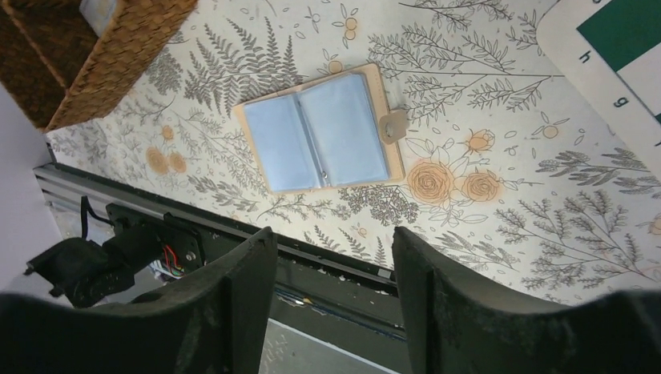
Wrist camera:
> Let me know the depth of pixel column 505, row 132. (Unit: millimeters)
It's 256 millimeters away.
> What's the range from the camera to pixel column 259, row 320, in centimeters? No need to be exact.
It's about 12 centimeters away.
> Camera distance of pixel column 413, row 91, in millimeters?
Roughly 274 millimeters from the viewpoint.
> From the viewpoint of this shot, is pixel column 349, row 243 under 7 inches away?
no
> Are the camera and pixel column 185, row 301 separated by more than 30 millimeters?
yes
